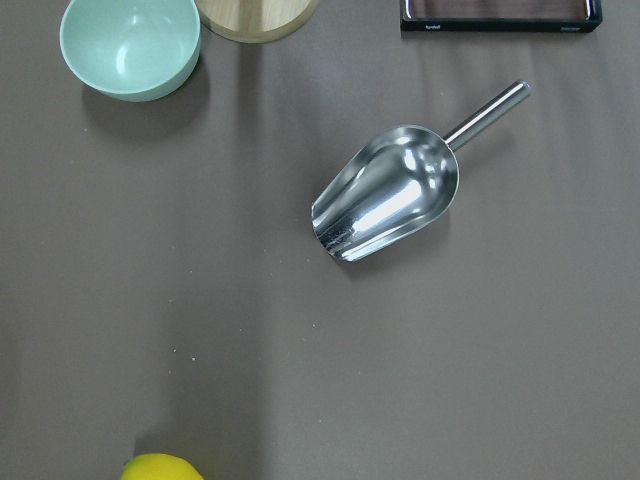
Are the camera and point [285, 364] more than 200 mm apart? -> yes
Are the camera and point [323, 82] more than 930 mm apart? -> no
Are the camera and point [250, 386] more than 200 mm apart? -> yes
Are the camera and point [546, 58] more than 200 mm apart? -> yes
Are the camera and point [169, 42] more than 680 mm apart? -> no
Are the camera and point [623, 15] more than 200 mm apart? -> yes
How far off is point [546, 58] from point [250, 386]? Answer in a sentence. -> I'd say 448 mm.
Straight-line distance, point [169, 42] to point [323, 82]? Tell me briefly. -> Close to 166 mm.
